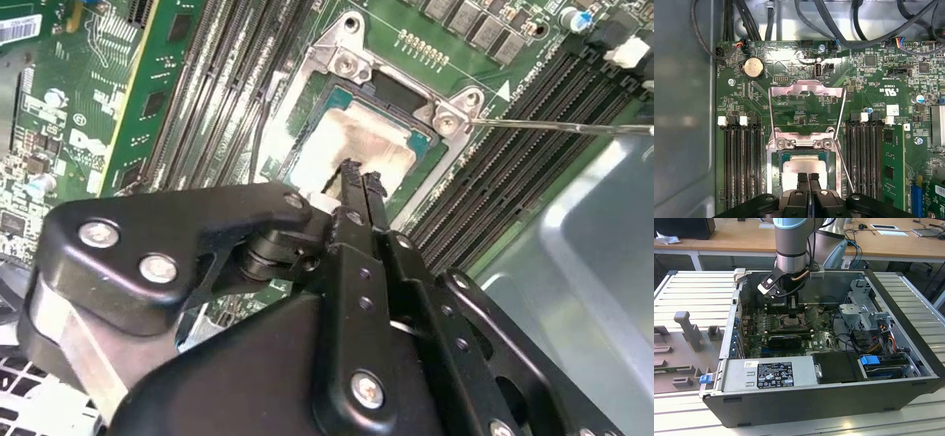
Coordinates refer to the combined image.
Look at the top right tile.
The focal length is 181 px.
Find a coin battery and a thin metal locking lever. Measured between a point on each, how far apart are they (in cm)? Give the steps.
Coin battery: pixel (753, 68), depth ≈ 18.2 cm
Thin metal locking lever: pixel (843, 163), depth ≈ 18.4 cm
Offset across the image ≈ 13.3 cm
Depth offset = 18.4 - 18.2 = 0.2 cm
Total distance = √(offset across the image² + depth offset²) = √(13.3² + 0.2²) = 13.3 cm
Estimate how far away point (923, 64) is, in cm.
19.1
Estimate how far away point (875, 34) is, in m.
0.20
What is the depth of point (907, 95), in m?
0.19
